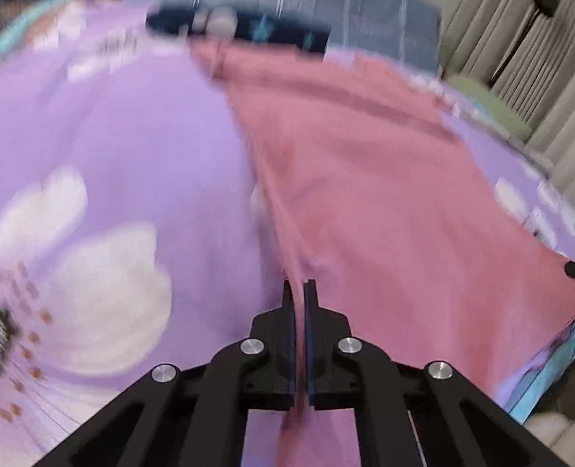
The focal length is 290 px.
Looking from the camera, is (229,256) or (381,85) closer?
(229,256)

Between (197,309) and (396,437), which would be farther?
(197,309)

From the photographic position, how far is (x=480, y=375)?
0.457 ft

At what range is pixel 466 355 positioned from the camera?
150mm

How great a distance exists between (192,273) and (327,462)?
117 millimetres

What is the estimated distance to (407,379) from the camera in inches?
2.78

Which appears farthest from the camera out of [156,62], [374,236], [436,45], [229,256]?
[436,45]

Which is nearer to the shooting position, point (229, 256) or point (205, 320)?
point (205, 320)

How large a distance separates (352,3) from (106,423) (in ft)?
4.579

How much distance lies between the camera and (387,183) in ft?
0.838

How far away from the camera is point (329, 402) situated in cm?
6.8

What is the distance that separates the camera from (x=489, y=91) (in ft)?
3.438

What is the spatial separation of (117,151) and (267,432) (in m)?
0.212

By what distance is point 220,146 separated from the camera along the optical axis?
8.85 inches

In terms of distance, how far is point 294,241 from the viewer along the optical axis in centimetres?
17.2

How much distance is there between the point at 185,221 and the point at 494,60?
1.771m

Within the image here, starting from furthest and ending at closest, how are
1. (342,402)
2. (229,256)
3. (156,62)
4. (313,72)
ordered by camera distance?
(313,72) → (156,62) → (229,256) → (342,402)

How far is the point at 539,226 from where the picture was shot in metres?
0.356

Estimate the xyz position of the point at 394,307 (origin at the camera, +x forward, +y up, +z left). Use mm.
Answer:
(164, -46, -65)

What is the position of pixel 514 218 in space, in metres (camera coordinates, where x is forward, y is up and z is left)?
(0.329, 0.016, -0.331)

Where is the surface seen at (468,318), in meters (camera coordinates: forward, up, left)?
(0.171, -0.063, -0.127)

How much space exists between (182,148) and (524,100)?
155.7cm

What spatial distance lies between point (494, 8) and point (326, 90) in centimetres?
166.8
